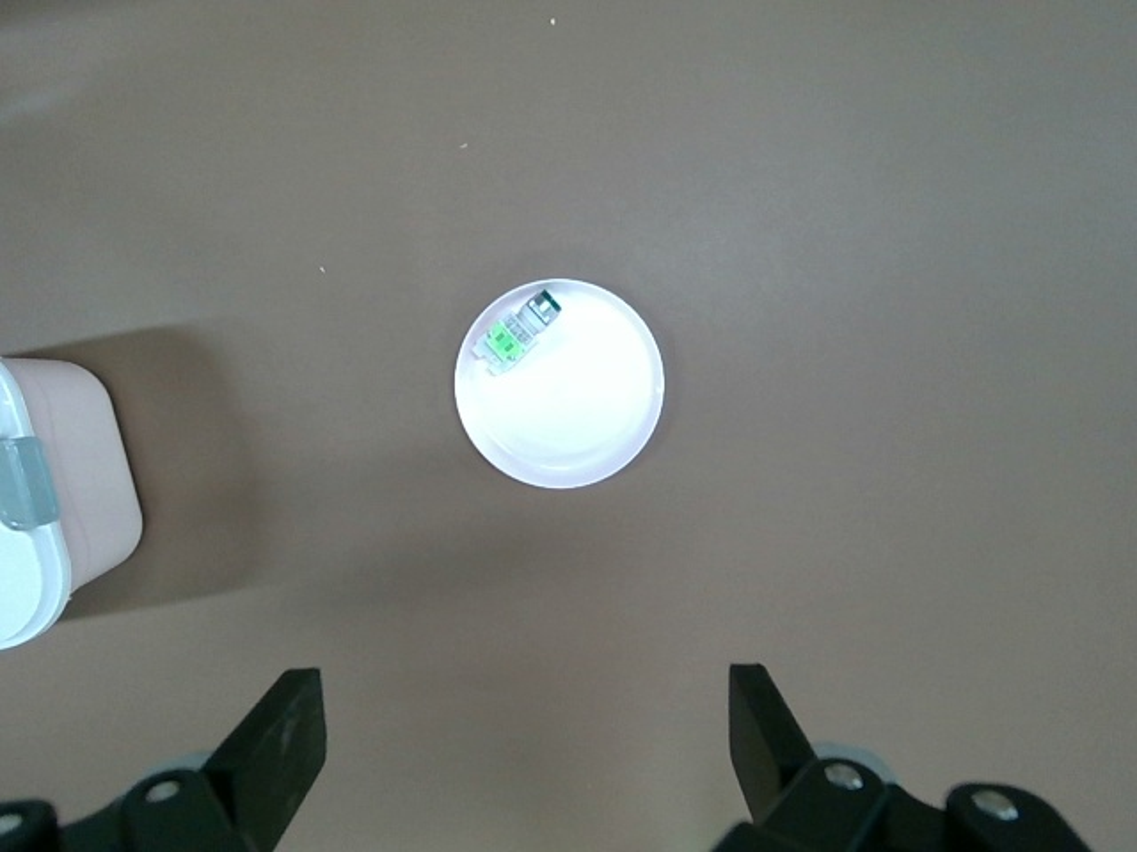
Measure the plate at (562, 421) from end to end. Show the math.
Real size ≈ 18.5 cm
Endpoints: (559, 279), (559, 487)
Size in the image = 487 − 279 = 208 px
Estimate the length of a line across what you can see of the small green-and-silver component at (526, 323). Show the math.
Real size ≈ 7.7 cm
Endpoints: (487, 359), (553, 300)
Size in the image = √((553 − 487)² + (359 − 300)²) = 89 px
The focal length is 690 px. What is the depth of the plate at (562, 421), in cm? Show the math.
Distance = focal length × real size ÷ size in the image = 690 × 18.5 ÷ 208 = 61.4 cm
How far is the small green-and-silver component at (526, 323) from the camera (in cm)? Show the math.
Distance = focal length × real size ÷ size in the image = 690 × 7.7 ÷ 89 = 59.7 cm
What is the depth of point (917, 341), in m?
0.607
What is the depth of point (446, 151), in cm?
60.2
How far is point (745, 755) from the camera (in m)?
0.137
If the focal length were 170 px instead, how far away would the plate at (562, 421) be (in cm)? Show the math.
Distance = focal length × real size ÷ size in the image = 170 × 18.5 ÷ 208 = 15.1 cm
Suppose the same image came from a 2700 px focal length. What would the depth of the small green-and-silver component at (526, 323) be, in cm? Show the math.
Distance = focal length × real size ÷ size in the image = 2700 × 7.7 ÷ 89 = 233.6 cm
